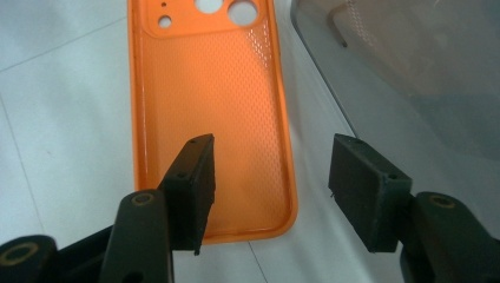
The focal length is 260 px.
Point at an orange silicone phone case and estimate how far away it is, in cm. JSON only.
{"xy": [205, 67], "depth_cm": 13.7}
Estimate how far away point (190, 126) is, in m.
0.133
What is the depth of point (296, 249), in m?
0.124
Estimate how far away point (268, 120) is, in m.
0.132
